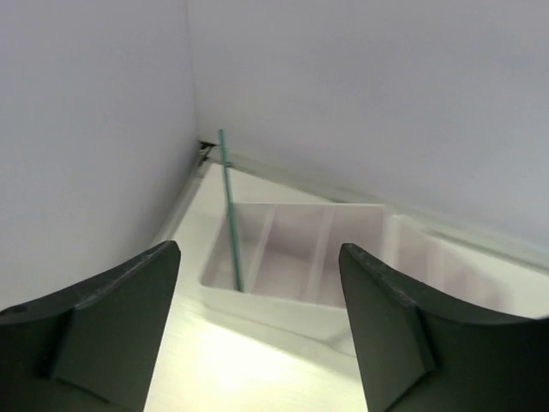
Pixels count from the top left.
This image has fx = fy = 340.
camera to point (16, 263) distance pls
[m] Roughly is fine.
0.23 m
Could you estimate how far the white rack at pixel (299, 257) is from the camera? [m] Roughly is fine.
0.38 m
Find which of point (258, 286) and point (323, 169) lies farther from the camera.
point (323, 169)
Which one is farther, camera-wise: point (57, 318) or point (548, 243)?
point (548, 243)
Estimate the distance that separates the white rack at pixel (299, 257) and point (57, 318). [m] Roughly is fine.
0.32 m
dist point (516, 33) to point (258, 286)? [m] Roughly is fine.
0.32 m
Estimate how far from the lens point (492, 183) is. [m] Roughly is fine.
0.38 m
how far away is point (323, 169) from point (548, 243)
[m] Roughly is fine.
0.31 m
